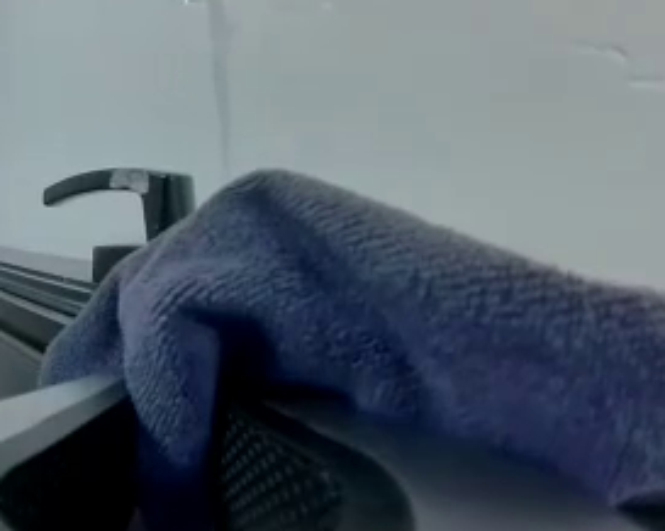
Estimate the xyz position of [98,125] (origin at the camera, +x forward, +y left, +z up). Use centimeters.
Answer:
(22.4, 17.1, 10.6)

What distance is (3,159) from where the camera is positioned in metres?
0.280

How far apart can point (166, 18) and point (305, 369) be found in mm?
234

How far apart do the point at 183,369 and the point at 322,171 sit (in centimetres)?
12.7

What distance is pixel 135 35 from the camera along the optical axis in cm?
20.2

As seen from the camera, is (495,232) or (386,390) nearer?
(386,390)

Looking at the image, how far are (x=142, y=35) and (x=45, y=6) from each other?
177 mm

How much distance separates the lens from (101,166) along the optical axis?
0.229 metres

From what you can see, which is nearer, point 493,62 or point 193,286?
point 193,286

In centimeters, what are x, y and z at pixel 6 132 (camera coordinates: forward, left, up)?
(27.4, 34.6, 14.1)

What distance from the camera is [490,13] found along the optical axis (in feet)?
0.484

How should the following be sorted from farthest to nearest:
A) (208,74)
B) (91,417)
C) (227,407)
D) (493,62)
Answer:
1. (208,74)
2. (493,62)
3. (227,407)
4. (91,417)

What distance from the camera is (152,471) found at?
8.7 centimetres

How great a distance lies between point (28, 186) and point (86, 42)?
160 mm

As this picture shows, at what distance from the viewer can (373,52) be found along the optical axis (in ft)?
0.541

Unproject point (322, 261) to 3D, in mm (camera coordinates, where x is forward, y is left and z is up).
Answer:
(83, 2, 1)

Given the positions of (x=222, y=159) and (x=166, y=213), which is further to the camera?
(x=222, y=159)

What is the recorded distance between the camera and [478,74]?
6.09 inches

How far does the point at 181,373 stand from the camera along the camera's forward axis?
79mm

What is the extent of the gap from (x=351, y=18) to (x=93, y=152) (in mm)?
208

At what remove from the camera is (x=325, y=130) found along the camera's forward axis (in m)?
0.178

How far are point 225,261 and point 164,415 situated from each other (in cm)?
4.0

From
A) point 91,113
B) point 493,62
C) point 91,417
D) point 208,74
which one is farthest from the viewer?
point 91,113
